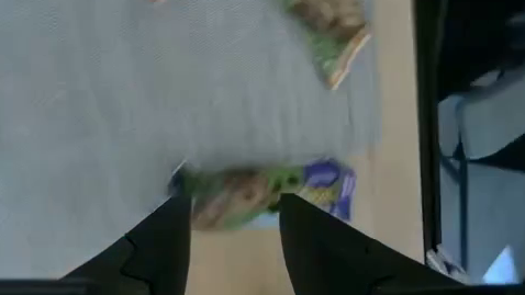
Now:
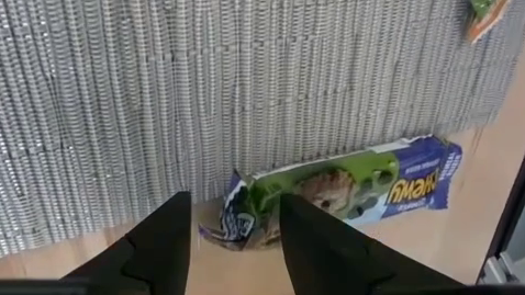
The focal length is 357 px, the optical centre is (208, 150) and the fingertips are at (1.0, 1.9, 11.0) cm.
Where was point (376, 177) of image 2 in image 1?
[285, 178]
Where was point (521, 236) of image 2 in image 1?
[450, 232]
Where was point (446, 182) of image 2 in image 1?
[347, 199]
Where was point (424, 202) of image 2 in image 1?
[328, 208]
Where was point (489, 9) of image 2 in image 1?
[336, 66]
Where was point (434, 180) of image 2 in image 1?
[335, 194]
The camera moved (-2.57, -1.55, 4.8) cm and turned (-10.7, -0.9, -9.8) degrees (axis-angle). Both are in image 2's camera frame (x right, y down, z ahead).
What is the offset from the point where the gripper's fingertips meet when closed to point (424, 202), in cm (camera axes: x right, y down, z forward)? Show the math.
In image 1: (328, 208)
Lens distortion: small
With the camera's turn undone = (328, 208) rotated by (10.7, 0.9, 9.8) degrees = (326, 161)
Disparity in x = 326 − 424 = -98 px
Pixels from centre = 326 − 208 = 118 px
Depth = (focal length × move right − pixels from centre × move ahead) / disparity = (357 × (-2.57) − 118 × 4.8) / (-98) = (-917.49 − 566.4) / (-98) = -1483.89 / (-98) = 15.1 cm
Right of the camera = (x − centre x) × depth / focal length = (424 − 208) × 15.1 / 357 = 9.1 cm
Down from the camera = (y − centre y) × depth / focal length = (202 − 150) × 15.1 / 357 = 2.2 cm
Offset = (right, down, depth) − fingertips = (9.1, 2.2, 15.1) − (1.0, 1.9, 11.0) = (8.1, 0.3, 4.1) cm
Between the fingers? no
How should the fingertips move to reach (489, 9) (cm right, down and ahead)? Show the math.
In image 1: (336, 66)
Lens distortion: small
With the camera's turn undone = (336, 66) rotated by (10.7, 0.9, 9.8) degrees = (369, 17)
Disparity in x = 369 − 489 = -120 px
Pixels from centre = 369 − 208 = 161 px
Depth = (focal length × move right − pixels from centre × move ahead) / disparity = (357 × (-2.57) − 161 × 4.8) / (-120) = (-917.49 − 772.8) / (-120) = -1690.29 / (-120) = 14.1 cm
Right of the camera ≈ 11.2 cm
Down from the camera ≈ -5.7 cm
Offset = (right, down, depth) − fingertips = (11.2, -5.7, 14.1) − (1.0, 1.9, 11.0) = (10.2, -7.6, 3.1) cm
Between the fingers? no
